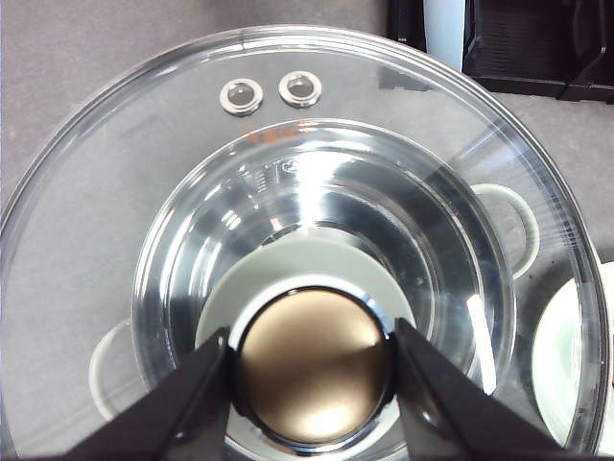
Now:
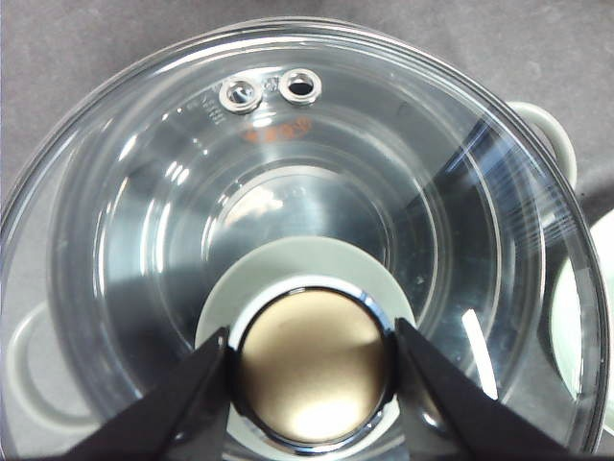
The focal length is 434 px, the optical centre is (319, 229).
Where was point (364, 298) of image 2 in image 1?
moved
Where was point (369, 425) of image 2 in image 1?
moved
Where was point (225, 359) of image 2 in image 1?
on the gripper
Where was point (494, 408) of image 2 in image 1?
on the gripper
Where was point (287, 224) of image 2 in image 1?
hidden
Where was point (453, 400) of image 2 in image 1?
on the gripper
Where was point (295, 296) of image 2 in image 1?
moved
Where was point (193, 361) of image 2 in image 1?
on the gripper
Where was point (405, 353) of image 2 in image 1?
on the gripper
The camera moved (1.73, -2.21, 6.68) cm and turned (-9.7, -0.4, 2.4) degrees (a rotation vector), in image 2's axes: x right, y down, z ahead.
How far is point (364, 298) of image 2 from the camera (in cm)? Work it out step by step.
In image 1: it moved, so can't triangulate
Depth: about 12.5 cm
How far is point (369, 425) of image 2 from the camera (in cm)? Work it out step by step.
In image 1: it moved, so can't triangulate
Depth: about 11.9 cm
